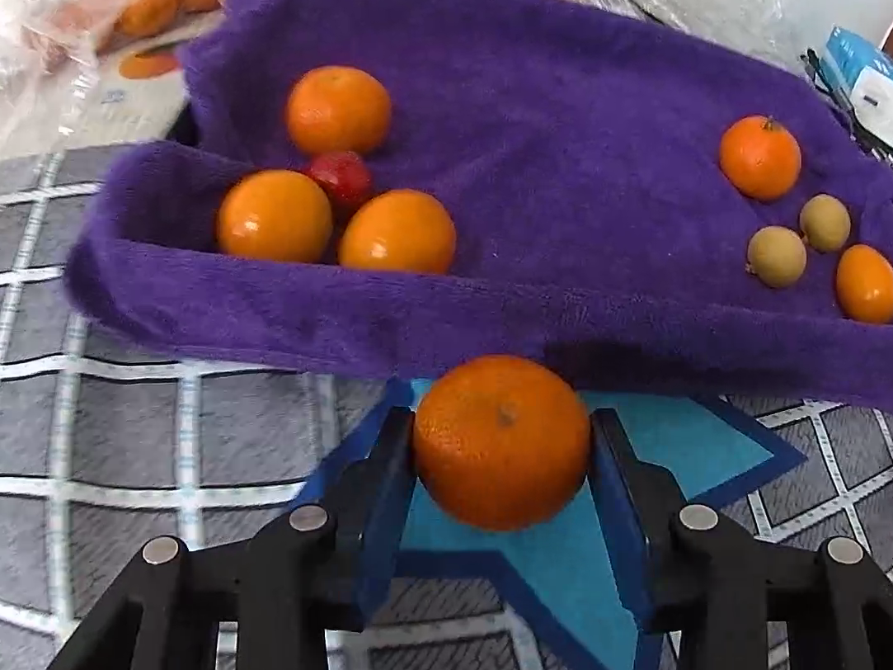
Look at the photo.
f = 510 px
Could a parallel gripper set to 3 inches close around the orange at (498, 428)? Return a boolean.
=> true
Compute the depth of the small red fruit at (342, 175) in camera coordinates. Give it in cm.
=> 15.4
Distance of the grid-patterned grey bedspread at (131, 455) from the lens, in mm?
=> 108
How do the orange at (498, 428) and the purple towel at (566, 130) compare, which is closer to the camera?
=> orange
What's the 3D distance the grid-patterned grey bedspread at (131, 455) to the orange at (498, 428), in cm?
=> 10.4
